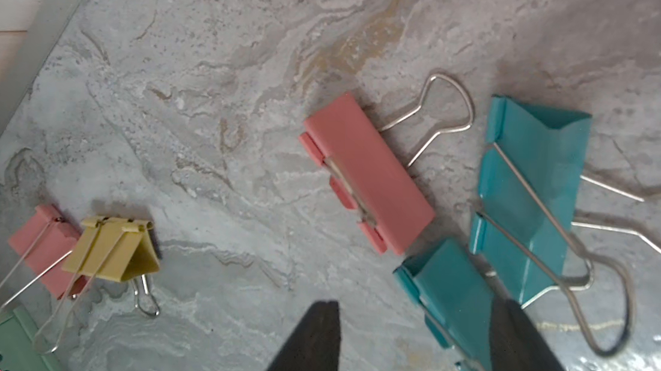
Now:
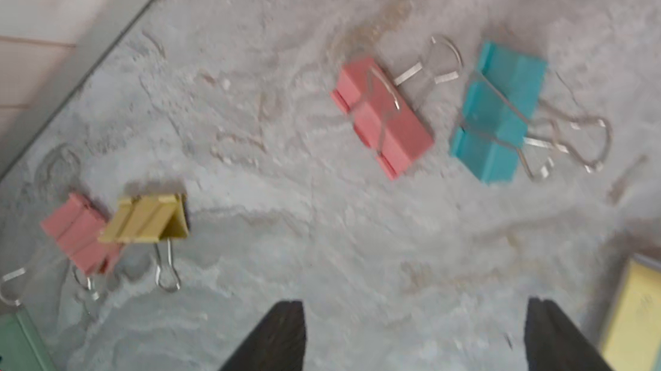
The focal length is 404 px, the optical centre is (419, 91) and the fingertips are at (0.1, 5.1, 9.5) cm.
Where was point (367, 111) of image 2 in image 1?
[343, 172]
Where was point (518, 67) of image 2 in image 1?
[551, 148]
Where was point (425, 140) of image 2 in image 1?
[424, 214]
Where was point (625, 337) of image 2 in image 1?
out of view
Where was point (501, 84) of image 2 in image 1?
[528, 172]
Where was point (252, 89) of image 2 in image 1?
[210, 112]
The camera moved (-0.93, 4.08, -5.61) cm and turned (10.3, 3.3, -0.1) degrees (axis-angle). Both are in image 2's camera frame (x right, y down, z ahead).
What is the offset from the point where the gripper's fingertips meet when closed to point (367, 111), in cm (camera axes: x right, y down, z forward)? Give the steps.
Match in image 1: (343, 172)
Lens distortion: small
With the camera's turn undone = (343, 172) rotated by (-10.3, -3.3, 0.1) degrees = (313, 253)
Parallax in y = 253 - 111 = 142 px
Pixels from centre = 253 - 91 = 162 px
Depth = (focal length · move down - pixels from centre · move ahead) / parallax = (404 · 4.08 - 162 · (-5.61)) / 142 = (1648.32 - (-908.82)) / 142 = 2557.14 / 142 = 18.0 cm
Right of the camera = (x - centre x) · depth / focal length = (367 - 419) · 18.0 / 404 = -2.3 cm
Down from the camera = (y - centre y) · depth / focal length = (111 - 91) · 18.0 / 404 = 0.9 cm
Offset = (right, down, depth) - fingertips = (-2.3, 0.9, 18.0) - (0.1, 5.1, 9.5) = (-2.4, -4.2, 8.5) cm
Would closing now pinch that exact spot? no
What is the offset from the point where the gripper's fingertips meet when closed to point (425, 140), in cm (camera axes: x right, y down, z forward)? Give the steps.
Match in image 1: (424, 214)
Lens distortion: small
With the camera's turn undone = (424, 214) rotated by (-10.3, -3.3, 0.1) degrees = (400, 299)
Parallax in y = 299 - 140 = 159 px
Pixels from centre = 299 - 91 = 208 px
Depth = (focal length · move down - pixels from centre · move ahead) / parallax = (404 · 4.08 - 208 · (-5.61)) / 159 = (1648.32 - (-1166.88)) / 159 = 2815.2 / 159 = 17.7 cm
Right of the camera ≈ 0.3 cm
Down from the camera ≈ 2.0 cm
Offset = (right, down, depth) - fingertips = (0.3, 2.0, 17.7) - (0.1, 5.1, 9.5) = (0.2, -3.1, 8.2) cm
Would closing now pinch that exact spot? no
